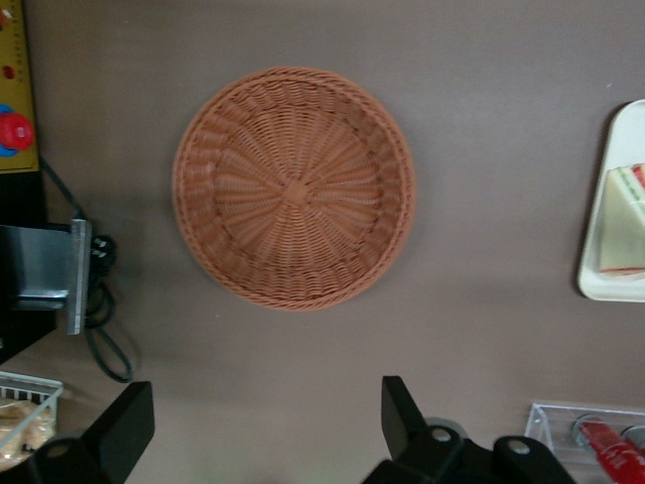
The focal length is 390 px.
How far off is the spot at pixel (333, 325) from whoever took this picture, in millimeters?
Around 572 mm
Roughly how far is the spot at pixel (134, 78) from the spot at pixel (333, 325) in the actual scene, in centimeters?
Around 42.2 cm
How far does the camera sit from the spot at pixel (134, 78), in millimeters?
Around 492 mm
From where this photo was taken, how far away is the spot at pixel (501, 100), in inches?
Around 19.3 in
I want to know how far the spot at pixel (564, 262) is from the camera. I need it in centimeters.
Around 54.1 cm
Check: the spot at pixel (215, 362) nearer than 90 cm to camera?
Yes
